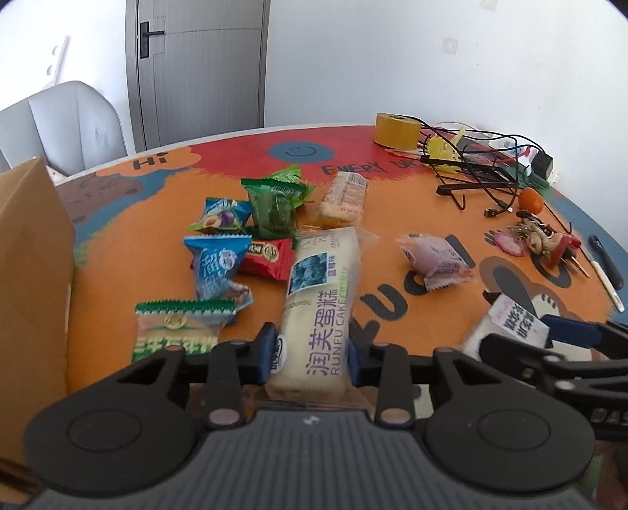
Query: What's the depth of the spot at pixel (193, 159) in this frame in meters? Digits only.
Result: 0.363
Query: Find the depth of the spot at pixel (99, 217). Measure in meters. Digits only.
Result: 0.250
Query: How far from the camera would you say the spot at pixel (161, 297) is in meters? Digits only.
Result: 0.184
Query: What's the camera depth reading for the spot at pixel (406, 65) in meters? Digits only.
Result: 0.765
